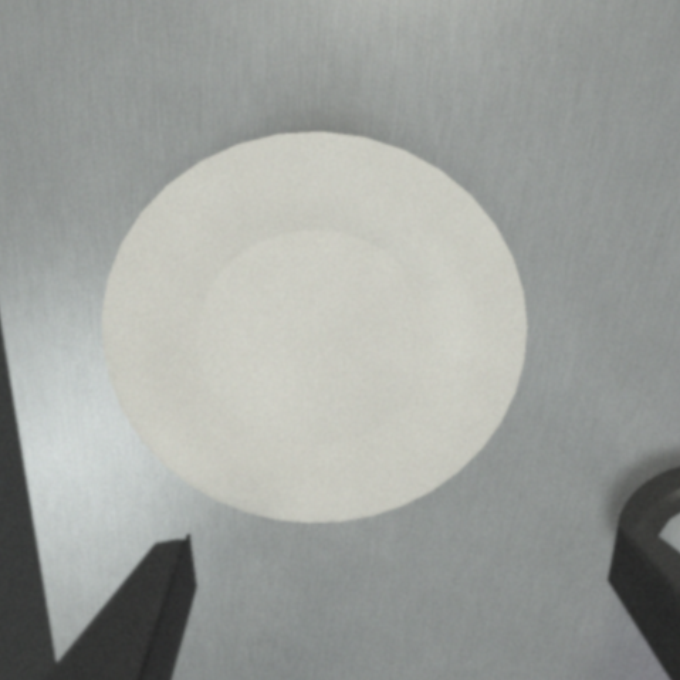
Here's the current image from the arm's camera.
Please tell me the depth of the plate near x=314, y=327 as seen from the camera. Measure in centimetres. 30.8
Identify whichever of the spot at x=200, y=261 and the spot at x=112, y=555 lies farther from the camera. spot at x=112, y=555
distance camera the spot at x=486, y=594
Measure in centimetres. 39.9
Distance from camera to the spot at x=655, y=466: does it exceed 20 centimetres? Yes.
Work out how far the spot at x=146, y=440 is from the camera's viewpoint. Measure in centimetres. 32.1
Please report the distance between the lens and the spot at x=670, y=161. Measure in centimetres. 28.3
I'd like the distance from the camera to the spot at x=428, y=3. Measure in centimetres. 24.9
